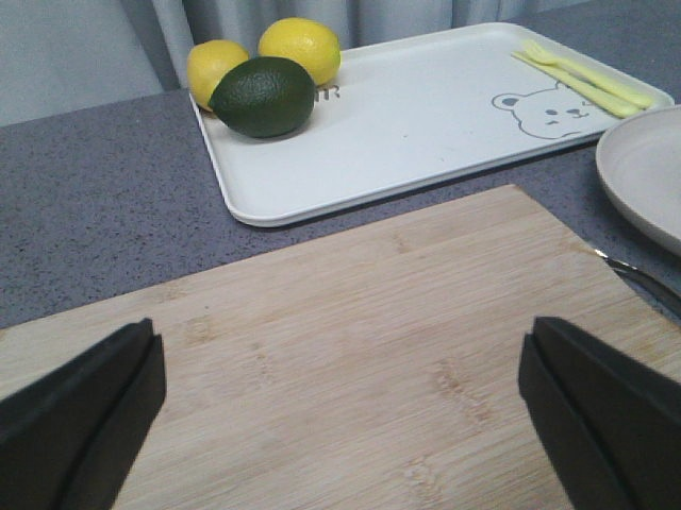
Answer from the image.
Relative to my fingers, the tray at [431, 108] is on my right.
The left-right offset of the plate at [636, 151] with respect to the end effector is 22.2 cm right.
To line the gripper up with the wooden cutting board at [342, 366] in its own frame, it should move 0.2 cm right and 7.3 cm down.
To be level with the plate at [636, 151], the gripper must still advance 28.6 cm.
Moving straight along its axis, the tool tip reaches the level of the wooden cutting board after 11.2 cm.
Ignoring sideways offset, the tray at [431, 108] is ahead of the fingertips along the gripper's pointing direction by 38.3 cm.
